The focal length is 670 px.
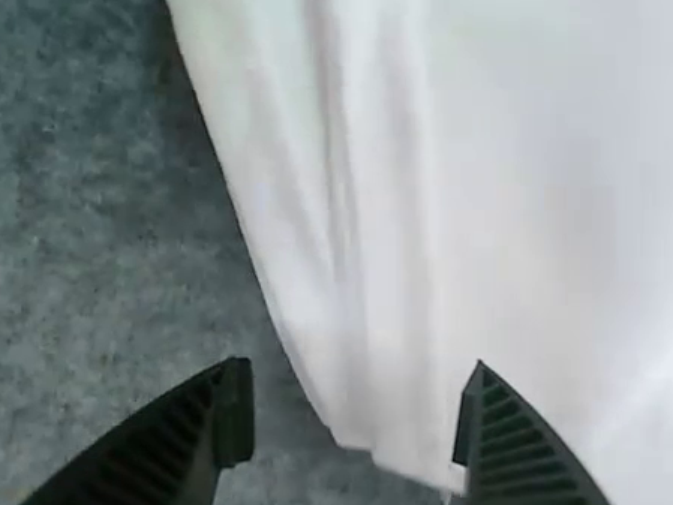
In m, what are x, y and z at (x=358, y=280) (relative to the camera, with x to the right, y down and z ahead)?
(0.005, 0.006, 0.153)

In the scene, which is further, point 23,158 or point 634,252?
point 634,252

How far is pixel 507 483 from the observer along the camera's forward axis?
9.6 cm

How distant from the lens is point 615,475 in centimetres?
17.9

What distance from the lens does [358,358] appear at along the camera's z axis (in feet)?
0.528

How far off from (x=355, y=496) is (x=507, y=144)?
100 millimetres

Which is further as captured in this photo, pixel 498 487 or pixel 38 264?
pixel 38 264

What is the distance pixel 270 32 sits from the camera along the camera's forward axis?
0.424ft

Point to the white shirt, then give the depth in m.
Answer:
(507, 153), 0.143 m

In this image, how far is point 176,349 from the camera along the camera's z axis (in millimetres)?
159

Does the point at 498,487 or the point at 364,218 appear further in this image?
the point at 364,218

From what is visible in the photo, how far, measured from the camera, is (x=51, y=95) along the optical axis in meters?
0.126

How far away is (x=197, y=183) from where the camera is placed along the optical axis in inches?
5.57

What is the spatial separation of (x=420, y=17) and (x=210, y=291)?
0.073 m

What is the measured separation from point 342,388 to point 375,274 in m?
0.031

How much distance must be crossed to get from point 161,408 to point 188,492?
0.018m

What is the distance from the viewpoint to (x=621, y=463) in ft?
0.584

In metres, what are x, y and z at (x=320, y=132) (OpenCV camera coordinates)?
(-0.003, -0.025, 0.138)
